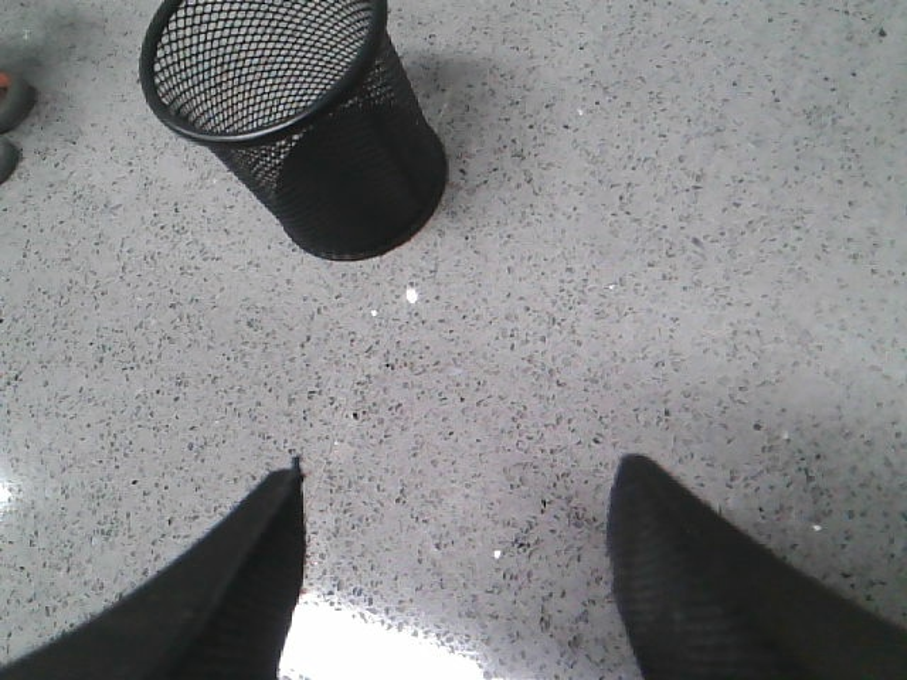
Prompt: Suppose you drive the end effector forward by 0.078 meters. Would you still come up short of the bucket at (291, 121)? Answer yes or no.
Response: Yes.

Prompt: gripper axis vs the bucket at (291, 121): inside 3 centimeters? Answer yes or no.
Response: No.

